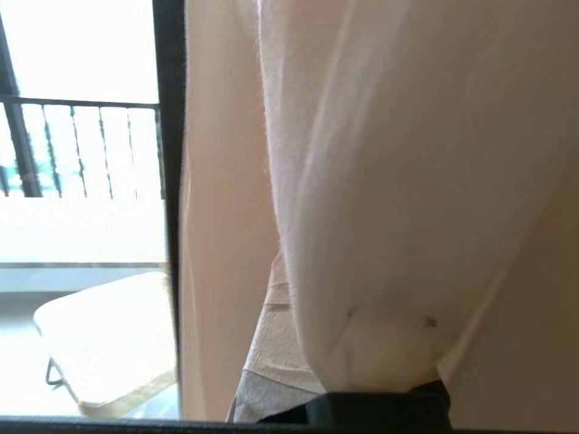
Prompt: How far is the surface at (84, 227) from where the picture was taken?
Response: approx. 188.8 cm

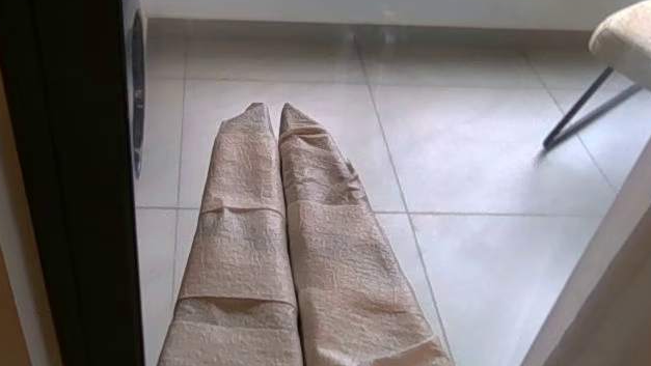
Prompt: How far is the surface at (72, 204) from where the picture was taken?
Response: approx. 67.2 cm

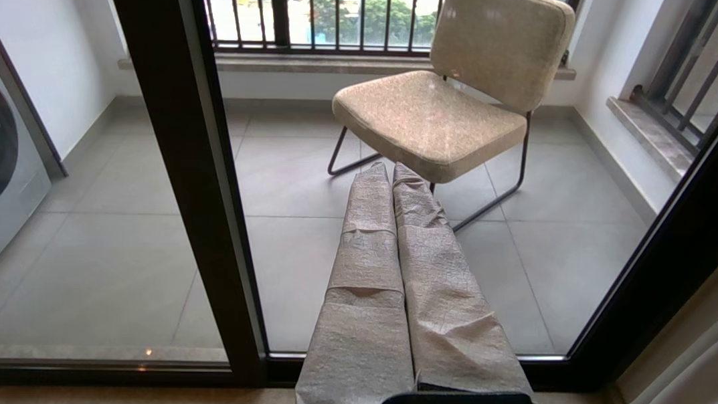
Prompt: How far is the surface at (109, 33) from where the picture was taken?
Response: approx. 193.3 cm

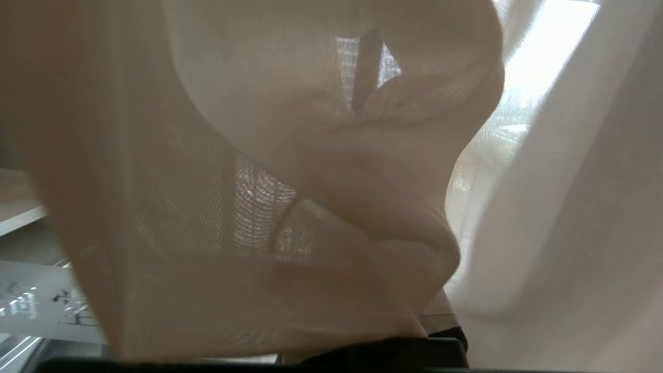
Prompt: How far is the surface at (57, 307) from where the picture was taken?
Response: approx. 28.2 cm

